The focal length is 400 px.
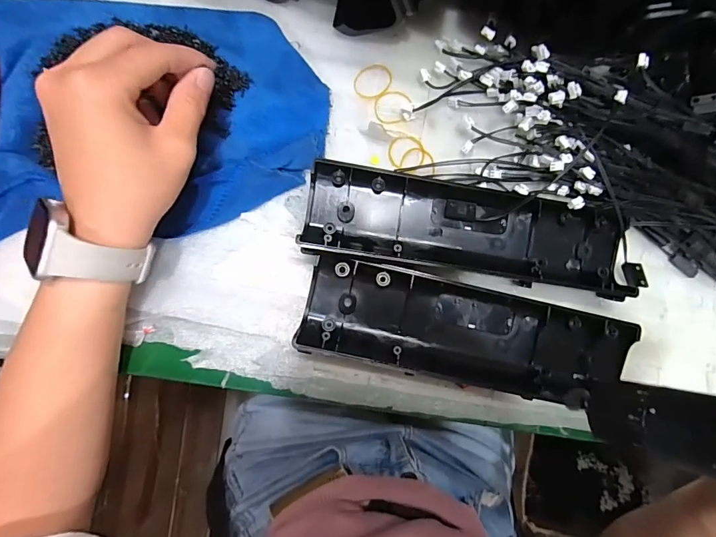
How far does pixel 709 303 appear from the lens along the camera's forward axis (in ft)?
1.011

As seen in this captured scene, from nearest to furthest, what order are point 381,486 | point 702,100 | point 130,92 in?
point 130,92 → point 702,100 → point 381,486

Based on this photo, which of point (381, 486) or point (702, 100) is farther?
point (381, 486)

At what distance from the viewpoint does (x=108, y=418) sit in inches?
11.26

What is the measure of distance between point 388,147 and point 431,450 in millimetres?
356

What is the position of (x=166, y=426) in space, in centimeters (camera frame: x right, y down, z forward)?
(-30.7, 25.8, 69.4)

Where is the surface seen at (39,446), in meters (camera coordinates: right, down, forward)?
(-0.185, 0.105, 0.259)

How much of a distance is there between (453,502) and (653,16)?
45.0cm

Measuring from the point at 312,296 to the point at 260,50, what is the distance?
0.192 meters

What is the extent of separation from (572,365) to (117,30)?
37.2cm

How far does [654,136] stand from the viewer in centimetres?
29.9

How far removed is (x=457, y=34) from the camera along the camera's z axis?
1.105ft

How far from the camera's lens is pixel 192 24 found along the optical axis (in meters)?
0.320

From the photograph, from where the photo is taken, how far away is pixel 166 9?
12.65 inches

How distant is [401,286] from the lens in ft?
0.955

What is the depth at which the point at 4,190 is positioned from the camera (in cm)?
29.8

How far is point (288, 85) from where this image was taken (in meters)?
0.315

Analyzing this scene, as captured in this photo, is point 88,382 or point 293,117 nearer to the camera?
point 88,382

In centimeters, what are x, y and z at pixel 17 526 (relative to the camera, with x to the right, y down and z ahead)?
(-20.1, 15.4, 26.5)

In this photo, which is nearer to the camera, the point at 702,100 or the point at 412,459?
the point at 702,100

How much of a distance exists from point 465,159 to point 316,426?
0.338 metres

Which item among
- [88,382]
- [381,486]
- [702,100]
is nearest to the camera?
[88,382]

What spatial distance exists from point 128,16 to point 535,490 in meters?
1.032
